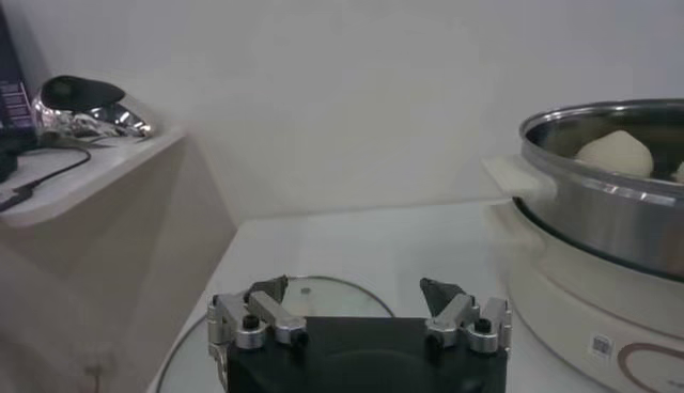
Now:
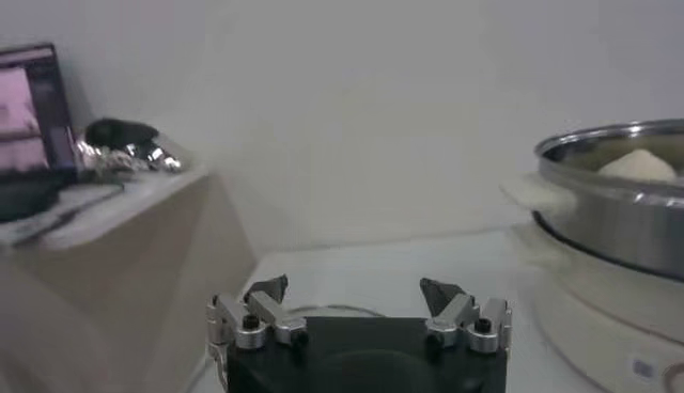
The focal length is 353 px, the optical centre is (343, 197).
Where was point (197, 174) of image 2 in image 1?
[170, 139]
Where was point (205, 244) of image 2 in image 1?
[182, 209]
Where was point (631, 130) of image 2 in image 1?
[613, 109]
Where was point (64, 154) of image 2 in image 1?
[19, 114]
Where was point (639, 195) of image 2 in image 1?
[615, 188]
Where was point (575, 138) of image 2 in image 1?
[560, 115]
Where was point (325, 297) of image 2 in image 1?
[305, 267]
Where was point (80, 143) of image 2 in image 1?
[37, 103]
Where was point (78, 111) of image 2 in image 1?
[31, 68]
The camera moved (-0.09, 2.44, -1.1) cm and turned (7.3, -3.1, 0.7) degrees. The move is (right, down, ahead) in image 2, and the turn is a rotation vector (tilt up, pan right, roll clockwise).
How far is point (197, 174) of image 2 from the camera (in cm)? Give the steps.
Same point in image 1: (170, 139)
Lens distortion: small
Corrected for the turn = (170, 139) rotated by (-7.3, 3.1, -0.7) degrees = (195, 187)
Shift in y = 187 - 174 = 13 px
Pixels from centre = 187 - 197 = -10 px
Depth = (focal length * move down - pixels from centre * move ahead) / shift = (353 * 2.44 - (-10) * (-1.1)) / 13 = (861.32 - 11) / 13 = 850.32 / 13 = 65.4 cm
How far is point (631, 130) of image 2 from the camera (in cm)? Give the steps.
Same point in image 1: (613, 109)
Lens distortion: small
Corrected for the turn = (613, 109) rotated by (-7.3, 3.1, -0.7) degrees = (637, 149)
Shift in y = 149 - 130 = 19 px
Pixels from centre = 149 - 197 = -48 px
Depth = (focal length * move down - pixels from centre * move ahead) / shift = (353 * 2.44 - (-48) * (-1.1)) / 19 = (861.32 - 52.8) / 19 = 808.52 / 19 = 42.6 cm
